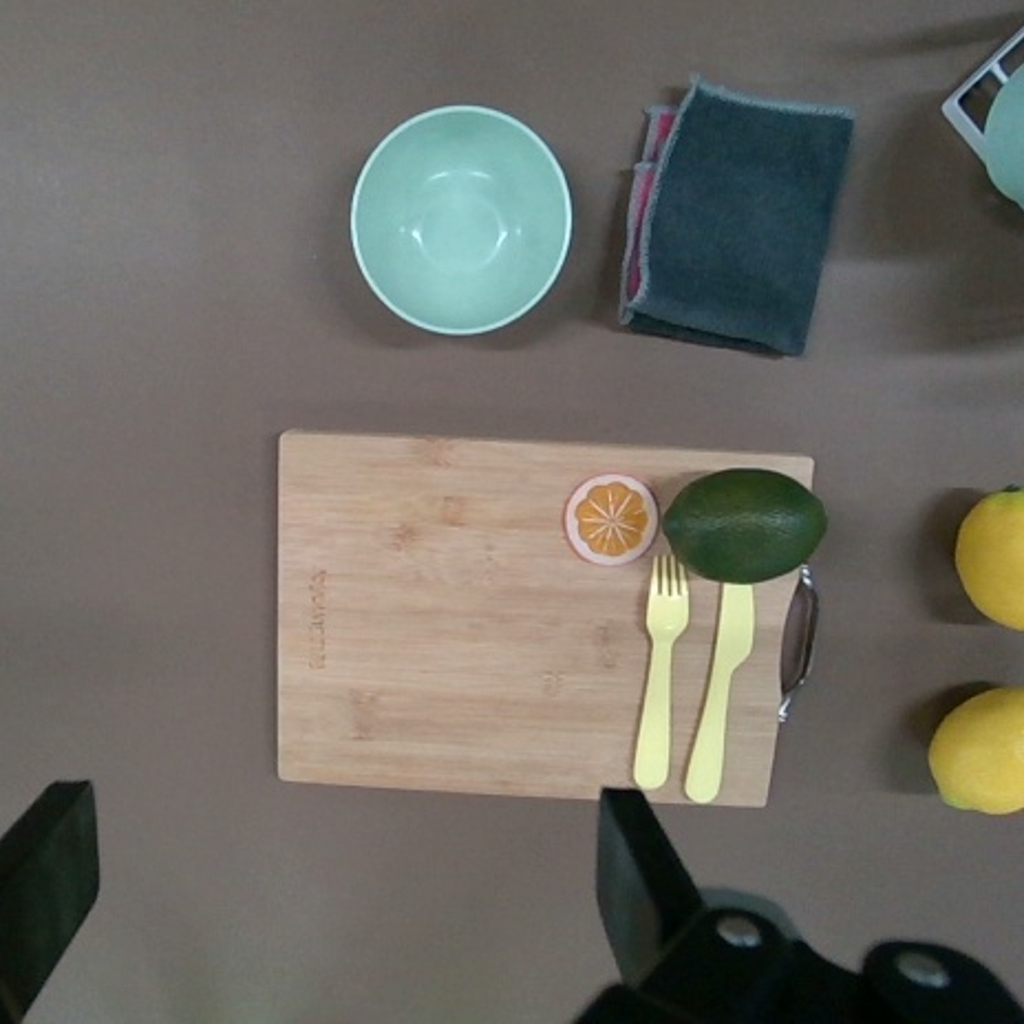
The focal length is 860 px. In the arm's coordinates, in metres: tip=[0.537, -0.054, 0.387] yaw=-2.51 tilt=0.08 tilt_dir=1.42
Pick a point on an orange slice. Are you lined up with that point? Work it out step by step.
Orange slice: pixel (610, 517)
Spot straight below the gripper: (423, 489)
Offset right in the image ≈ 0.116 m
Offset up in the image ≈ -0.016 m
Image right, in the arm's axes = (cos(yaw), sin(yaw)) = (cos(-2.51), sin(-2.51)) = (-0.807, -0.590)
Image up, in the arm's axes = (-sin(yaw), cos(yaw)) = (0.590, -0.807)
Move = offset right · image right + offset up · image up = 0.116 · (-0.807, -0.590) + (-0.016) · (0.590, -0.807) = (-0.103, -0.056) m
New position = tip + move = (0.537, -0.054) + (-0.103, -0.056) = (0.434, -0.110) m
Distance to move = √((-0.103)² + (-0.056)²) = 0.117 m
Lined up (within 0.02 m)? 0.117 ≥ 0.02, so no
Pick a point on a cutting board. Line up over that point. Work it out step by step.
Cutting board: pixel (462, 658)
Spot straight below the gripper: (423, 489)
Offset right in the image ≈ 0.025 m
Offset up in the image ≈ -0.111 m
Image right, in the arm's axes = (cos(yaw), sin(yaw)) = (cos(-2.51), sin(-2.51)) = (-0.807, -0.590)
Image up, in the arm's axes = (-sin(yaw), cos(yaw)) = (0.590, -0.807)
Move = offset right · image right + offset up · image up = 0.025 · (-0.807, -0.590) + (-0.111) · (0.590, -0.807) = (-0.086, 0.075) m
New position = tip + move = (0.537, -0.054) + (-0.086, 0.075) = (0.451, 0.021) m
Distance to move = √((-0.086)² + 0.075²) = 0.114 m
Lined up already (within 0.02 m)? 0.114 ≥ 0.02, so no
